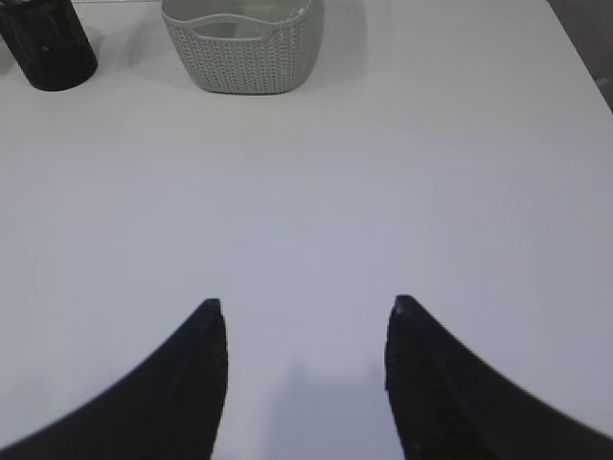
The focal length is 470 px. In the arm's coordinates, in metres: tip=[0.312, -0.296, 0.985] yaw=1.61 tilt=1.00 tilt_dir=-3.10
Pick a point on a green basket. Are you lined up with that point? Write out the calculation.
Green basket: at (240, 57)
Spot straight below the gripper: (304, 435)
Offset right in the image ≈ -0.059 m
Offset up in the image ≈ 0.342 m
Image right, in the arm's axes = (cos(yaw), sin(yaw)) = (cos(1.61), sin(1.61)) = (-0.039, 0.999)
Image up, in the arm's axes = (-sin(yaw), cos(yaw)) = (-0.999, -0.039)
Move = offset right × image right + offset up × image up = -0.059 × (-0.039, 0.999) + 0.342 × (-0.999, -0.039) = (-0.339, -0.072) m
Target = tip + move = (0.312, -0.296) + (-0.339, -0.072) = (-0.027, -0.368) m
Length of the move = √((-0.339)² + (-0.072)²) = 0.347 m
Lined up (within 0.02 m)? 0.347 ≥ 0.02, so no
